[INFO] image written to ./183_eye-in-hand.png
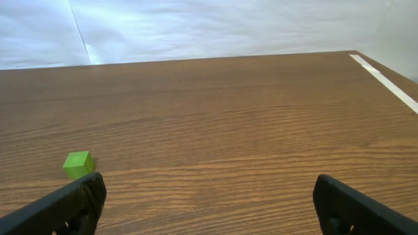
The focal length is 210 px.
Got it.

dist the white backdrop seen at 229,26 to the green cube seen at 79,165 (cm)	47.6
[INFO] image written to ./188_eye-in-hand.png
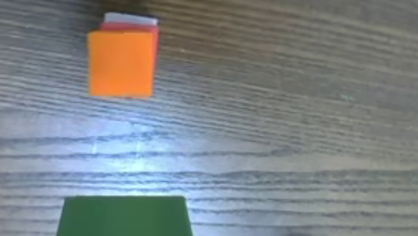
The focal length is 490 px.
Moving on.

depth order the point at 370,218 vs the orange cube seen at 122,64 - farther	point at 370,218
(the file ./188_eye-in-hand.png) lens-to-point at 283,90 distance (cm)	28.3
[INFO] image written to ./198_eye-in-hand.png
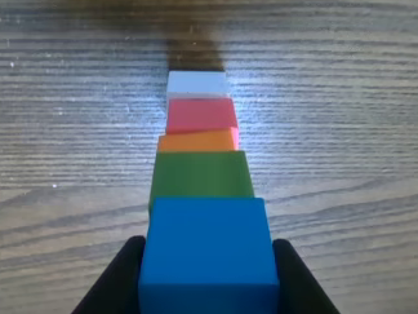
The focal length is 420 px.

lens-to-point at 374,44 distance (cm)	18.9
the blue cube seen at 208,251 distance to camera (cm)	8.5
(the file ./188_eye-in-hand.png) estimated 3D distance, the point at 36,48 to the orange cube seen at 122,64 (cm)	7.3
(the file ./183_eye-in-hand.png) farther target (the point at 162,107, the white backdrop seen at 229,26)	white backdrop seen at 229,26
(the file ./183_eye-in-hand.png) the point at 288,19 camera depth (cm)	57.6
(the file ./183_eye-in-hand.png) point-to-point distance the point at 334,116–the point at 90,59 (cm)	60.5
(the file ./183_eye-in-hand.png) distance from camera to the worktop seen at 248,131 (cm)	36.8
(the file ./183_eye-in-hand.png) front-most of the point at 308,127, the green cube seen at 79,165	green cube seen at 79,165
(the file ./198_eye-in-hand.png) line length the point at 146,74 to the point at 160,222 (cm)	11.4
